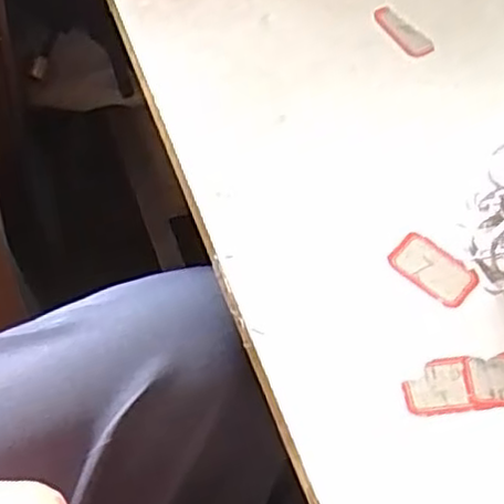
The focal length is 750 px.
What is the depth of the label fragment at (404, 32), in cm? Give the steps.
Edge pixels: (375, 9), (428, 55)
Real span ≈ 3.5 cm
Span in pixels = √((428 - 375)² + (55 - 9)²) = 70 px
Distance = focal length · real span / span in pixels = 750 · 3.5 / 70 = 37.5 cm
